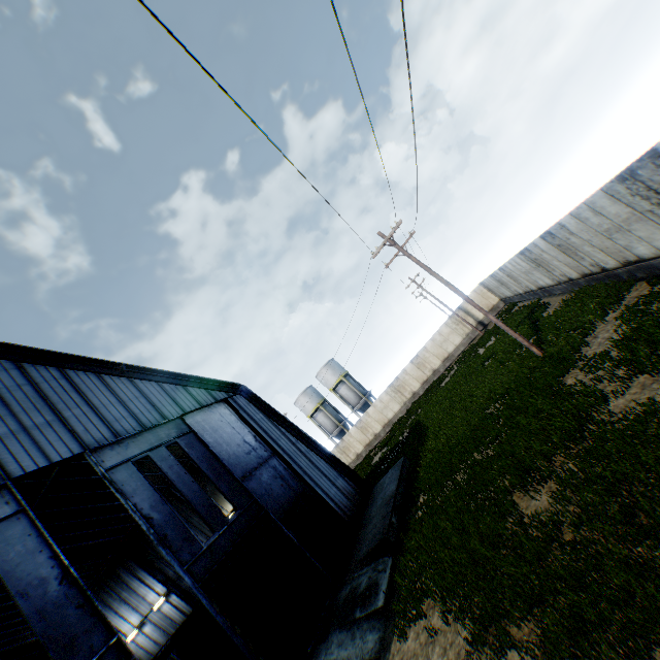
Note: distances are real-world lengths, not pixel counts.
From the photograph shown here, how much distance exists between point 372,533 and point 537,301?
63.3 ft

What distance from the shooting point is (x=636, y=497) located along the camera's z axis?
5.83 meters

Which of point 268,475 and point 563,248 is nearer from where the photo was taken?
point 563,248

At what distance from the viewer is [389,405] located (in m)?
41.1

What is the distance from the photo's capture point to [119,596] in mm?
26859

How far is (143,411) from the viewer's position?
607 inches

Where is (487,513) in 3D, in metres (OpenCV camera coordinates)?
(4.55, 5.29, 9.54)

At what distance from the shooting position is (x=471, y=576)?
7973 millimetres

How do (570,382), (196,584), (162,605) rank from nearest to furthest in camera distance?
(196,584)
(570,382)
(162,605)

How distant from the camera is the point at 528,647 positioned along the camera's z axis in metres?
5.64

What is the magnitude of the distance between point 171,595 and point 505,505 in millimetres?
29496

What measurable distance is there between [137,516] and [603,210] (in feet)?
60.8

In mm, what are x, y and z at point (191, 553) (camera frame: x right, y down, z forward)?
(-4837, 7786, 11508)

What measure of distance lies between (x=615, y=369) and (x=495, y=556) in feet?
21.3

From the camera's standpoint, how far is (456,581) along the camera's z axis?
857cm

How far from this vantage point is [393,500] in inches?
641

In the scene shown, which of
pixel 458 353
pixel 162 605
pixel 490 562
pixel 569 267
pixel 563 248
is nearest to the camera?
pixel 490 562

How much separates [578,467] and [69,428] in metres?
16.3

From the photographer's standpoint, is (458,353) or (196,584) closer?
(196,584)

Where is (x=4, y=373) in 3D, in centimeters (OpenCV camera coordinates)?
(-1246, 168, 1264)

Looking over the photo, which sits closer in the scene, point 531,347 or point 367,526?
point 531,347

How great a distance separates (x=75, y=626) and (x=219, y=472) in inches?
275

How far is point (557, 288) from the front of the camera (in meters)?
20.0
